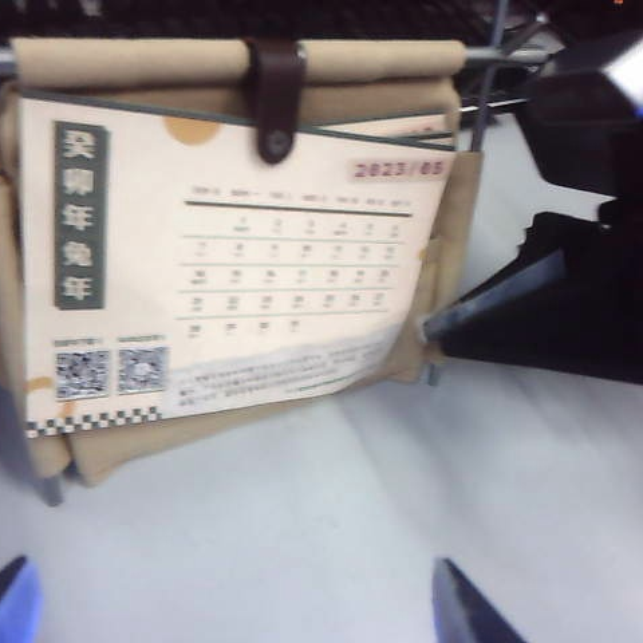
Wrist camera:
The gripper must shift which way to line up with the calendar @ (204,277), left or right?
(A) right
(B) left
(B) left
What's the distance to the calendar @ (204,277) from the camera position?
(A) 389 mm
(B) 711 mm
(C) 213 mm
(C) 213 mm
